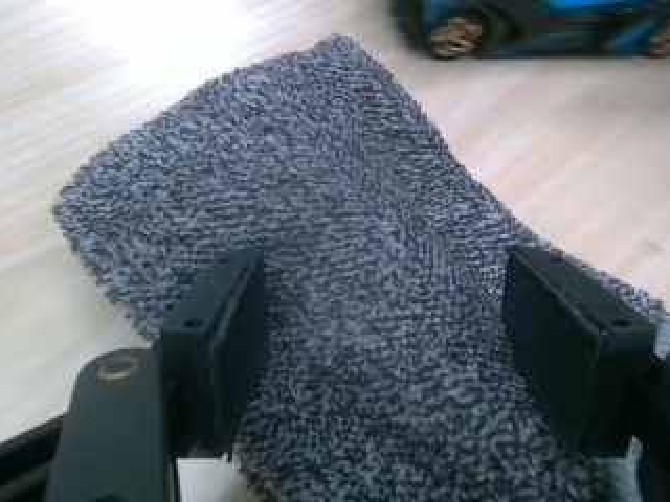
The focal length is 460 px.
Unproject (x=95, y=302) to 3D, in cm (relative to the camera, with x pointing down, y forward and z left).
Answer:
(1.4, 12.7, 6.7)

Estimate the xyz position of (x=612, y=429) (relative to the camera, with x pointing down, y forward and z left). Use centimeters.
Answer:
(2.7, 6.8, -4.2)

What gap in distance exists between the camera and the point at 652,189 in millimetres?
158

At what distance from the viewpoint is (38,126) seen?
0.501ft

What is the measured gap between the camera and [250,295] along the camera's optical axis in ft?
0.27

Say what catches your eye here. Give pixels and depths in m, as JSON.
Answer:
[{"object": "grey cloth", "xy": [367, 233], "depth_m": 0.097}]

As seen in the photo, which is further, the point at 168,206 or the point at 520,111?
the point at 520,111

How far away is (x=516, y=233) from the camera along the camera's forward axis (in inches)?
4.43

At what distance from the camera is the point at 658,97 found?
0.587 ft

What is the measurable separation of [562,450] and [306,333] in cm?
5.0

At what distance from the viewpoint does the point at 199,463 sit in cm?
10.0

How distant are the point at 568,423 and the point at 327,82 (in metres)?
0.10

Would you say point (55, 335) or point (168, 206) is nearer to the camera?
point (168, 206)

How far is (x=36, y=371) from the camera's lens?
0.12 m

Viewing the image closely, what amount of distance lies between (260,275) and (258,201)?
1.9cm

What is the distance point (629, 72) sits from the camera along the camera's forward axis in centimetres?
18.4

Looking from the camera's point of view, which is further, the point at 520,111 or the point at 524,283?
the point at 520,111

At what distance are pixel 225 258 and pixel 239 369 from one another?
0.91 inches
